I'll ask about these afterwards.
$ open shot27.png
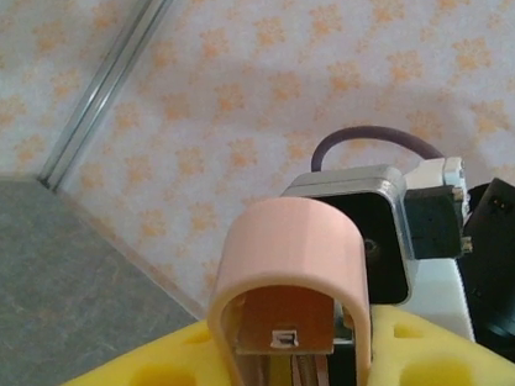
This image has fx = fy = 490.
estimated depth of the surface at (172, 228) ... 0.824 m
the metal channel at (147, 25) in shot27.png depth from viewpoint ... 0.806 m
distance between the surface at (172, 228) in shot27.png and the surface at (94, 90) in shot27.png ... 0.269 m
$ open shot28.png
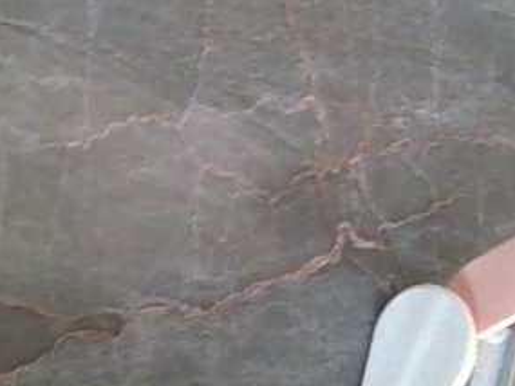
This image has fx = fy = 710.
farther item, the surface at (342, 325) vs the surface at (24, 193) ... the surface at (342, 325)
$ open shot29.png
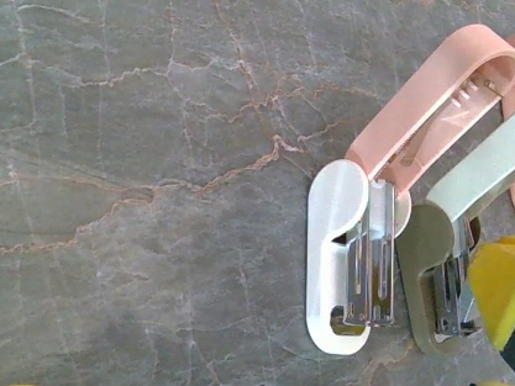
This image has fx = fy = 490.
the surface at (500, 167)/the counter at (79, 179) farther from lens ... the surface at (500, 167)
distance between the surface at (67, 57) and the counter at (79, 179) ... 0.033 m
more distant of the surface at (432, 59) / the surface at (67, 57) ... the surface at (432, 59)
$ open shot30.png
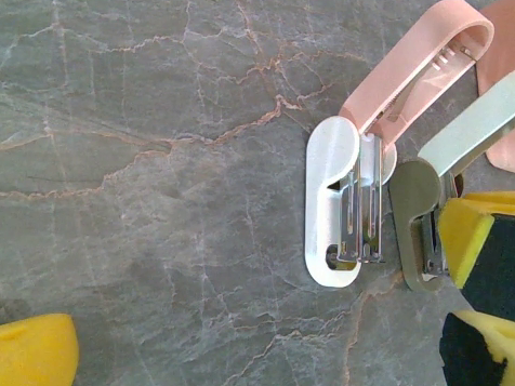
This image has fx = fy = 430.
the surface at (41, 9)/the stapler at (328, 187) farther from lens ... the stapler at (328, 187)
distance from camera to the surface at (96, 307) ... 0.117 m
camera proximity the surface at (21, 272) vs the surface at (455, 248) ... the surface at (21, 272)
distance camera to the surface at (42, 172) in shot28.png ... 0.116 m
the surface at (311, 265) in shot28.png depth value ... 0.151 m
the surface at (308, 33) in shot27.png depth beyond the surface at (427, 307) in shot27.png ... 0.561 m
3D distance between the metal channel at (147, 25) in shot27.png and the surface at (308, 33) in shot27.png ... 0.273 m
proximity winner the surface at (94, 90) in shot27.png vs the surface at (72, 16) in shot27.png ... the surface at (72, 16) in shot27.png
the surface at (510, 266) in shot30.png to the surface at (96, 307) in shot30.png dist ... 0.141 m
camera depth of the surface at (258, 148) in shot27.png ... 0.766 m
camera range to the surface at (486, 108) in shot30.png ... 0.174 m
